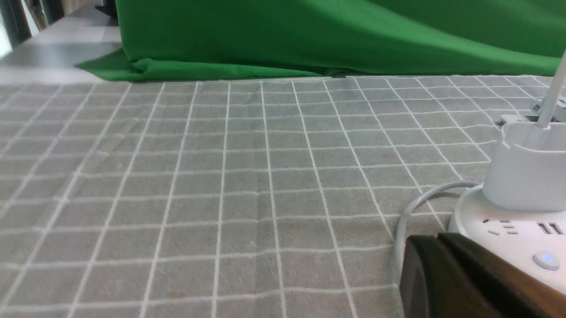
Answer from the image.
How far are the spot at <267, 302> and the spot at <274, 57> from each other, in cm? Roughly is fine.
~41 cm
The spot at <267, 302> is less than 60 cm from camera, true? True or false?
true
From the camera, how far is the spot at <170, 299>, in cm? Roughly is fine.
~28 cm
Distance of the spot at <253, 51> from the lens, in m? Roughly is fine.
~0.59 m
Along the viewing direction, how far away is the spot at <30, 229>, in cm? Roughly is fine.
~35 cm
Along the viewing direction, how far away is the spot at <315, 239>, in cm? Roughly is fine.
~32 cm
